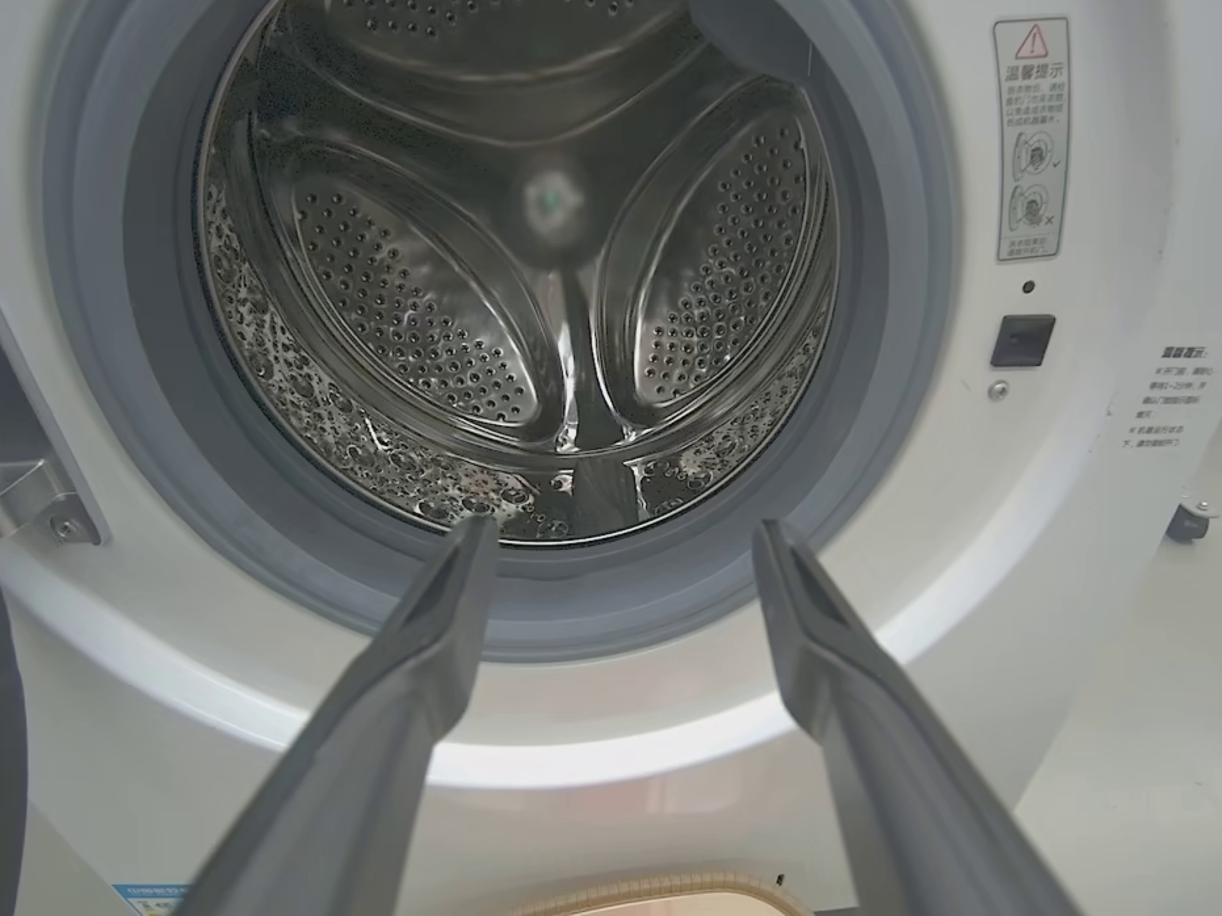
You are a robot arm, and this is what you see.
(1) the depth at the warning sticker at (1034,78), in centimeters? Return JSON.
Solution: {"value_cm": 20.1}
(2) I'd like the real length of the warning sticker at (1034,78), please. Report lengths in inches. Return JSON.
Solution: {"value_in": 3.0}
